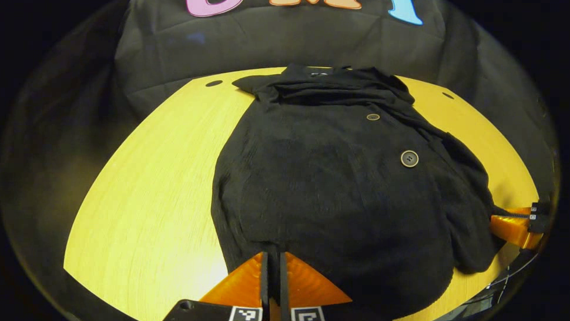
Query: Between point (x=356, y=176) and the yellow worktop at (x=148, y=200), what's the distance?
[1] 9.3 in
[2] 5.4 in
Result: [1] 9.3 in
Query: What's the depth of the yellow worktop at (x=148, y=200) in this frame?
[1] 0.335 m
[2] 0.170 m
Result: [2] 0.170 m
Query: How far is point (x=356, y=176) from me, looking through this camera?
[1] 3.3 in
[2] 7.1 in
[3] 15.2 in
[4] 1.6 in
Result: [2] 7.1 in
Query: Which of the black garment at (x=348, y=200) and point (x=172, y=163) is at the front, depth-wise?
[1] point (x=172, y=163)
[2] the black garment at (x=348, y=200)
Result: [2] the black garment at (x=348, y=200)
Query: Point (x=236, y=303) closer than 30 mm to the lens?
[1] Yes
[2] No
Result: [2] No
